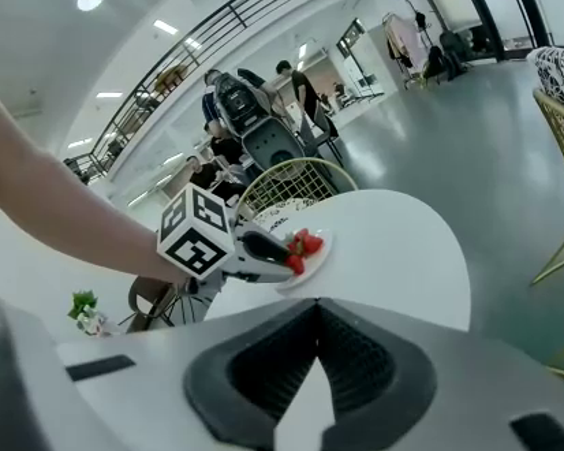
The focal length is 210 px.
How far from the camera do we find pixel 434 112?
1852 mm

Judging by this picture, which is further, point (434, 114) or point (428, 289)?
point (434, 114)

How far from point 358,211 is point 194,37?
5426 millimetres

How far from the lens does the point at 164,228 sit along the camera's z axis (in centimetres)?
23.9

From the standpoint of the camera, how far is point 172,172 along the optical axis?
478.5cm

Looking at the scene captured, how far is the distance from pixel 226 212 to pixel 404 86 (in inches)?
183.03

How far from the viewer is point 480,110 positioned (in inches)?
50.25

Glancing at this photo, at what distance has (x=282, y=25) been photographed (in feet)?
9.99

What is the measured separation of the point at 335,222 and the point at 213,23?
17.295ft

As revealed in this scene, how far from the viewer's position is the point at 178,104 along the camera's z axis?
3.97 metres

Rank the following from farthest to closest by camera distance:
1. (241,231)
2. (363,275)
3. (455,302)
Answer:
(241,231), (363,275), (455,302)

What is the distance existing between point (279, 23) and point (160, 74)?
2.88 metres

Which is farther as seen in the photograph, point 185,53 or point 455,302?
point 185,53

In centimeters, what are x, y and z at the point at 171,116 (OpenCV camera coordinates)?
(-255.7, -232.6, 409.2)

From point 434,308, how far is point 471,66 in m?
4.33

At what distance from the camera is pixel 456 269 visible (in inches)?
6.73

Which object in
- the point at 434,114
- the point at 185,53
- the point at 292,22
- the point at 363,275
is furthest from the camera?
the point at 185,53

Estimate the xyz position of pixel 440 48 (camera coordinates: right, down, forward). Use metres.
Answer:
(2.445, -2.838, 1.973)

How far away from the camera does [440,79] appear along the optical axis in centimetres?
229.8

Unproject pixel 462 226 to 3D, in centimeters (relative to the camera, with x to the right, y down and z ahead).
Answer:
(95.3, 2.9, 85.1)

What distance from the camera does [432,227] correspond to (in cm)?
22.9

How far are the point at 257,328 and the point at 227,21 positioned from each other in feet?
17.98

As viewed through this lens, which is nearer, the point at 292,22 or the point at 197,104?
the point at 292,22
